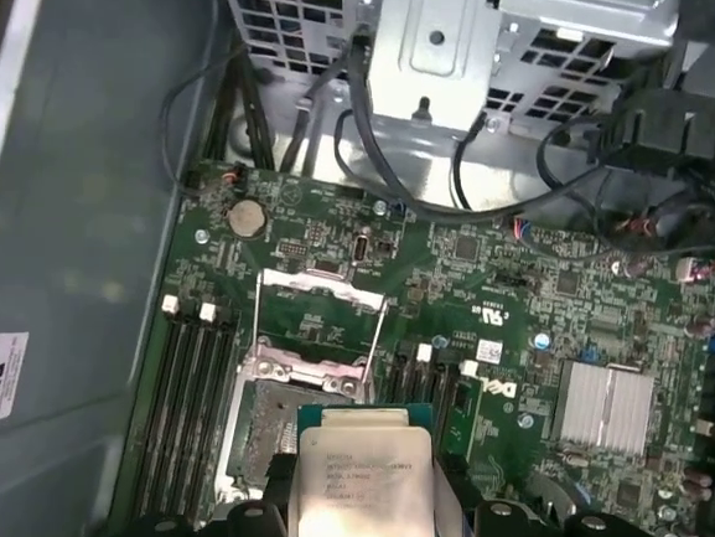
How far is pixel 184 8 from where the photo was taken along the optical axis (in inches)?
9.40

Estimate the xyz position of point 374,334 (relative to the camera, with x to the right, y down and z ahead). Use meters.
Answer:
(0.009, 0.036, 0.269)

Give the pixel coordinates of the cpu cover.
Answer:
(322, 285)

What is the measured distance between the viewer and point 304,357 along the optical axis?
0.860 ft

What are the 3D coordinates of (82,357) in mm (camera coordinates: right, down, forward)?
(-119, 38, 206)

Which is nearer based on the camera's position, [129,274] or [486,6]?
[486,6]

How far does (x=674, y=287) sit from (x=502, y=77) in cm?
14.9

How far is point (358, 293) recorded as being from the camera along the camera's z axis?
224 millimetres

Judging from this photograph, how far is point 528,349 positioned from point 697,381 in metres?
0.093

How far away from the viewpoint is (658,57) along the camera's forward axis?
215mm

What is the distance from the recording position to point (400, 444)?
0.514 feet

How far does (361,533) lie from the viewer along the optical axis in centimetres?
15.0

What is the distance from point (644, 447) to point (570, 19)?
0.217 meters

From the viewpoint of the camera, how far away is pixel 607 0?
0.675 ft

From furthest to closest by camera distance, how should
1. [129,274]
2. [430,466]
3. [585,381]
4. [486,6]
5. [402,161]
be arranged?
[402,161] → [585,381] → [129,274] → [486,6] → [430,466]

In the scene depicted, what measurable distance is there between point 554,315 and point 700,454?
0.349 feet

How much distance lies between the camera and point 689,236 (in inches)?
10.72
